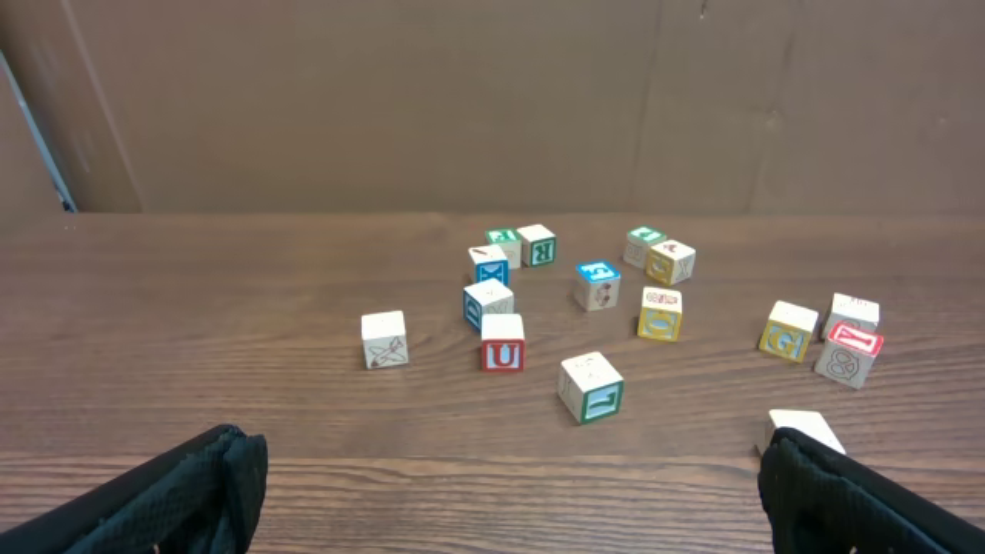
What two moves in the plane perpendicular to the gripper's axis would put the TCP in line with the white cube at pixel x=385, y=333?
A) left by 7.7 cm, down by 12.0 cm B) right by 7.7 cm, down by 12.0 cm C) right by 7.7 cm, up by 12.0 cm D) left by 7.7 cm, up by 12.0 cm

A

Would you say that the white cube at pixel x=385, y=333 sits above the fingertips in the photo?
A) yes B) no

A

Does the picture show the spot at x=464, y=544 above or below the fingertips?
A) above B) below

B

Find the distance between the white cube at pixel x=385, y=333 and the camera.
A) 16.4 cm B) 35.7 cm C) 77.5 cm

B

